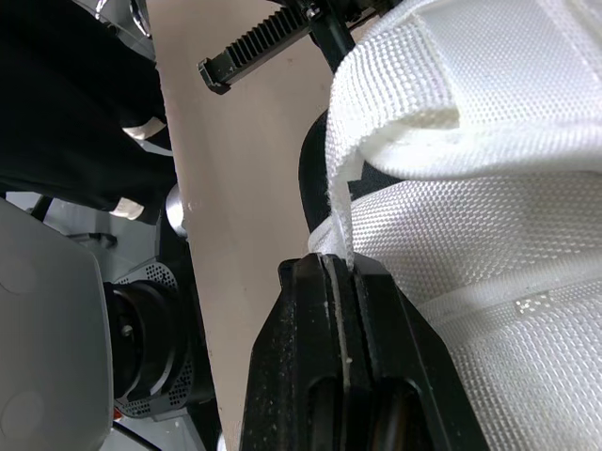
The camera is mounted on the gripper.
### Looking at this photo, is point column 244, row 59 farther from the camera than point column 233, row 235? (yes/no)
no

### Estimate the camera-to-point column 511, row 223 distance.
approx. 9.0 centimetres

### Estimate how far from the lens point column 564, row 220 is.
approx. 8.4 centimetres

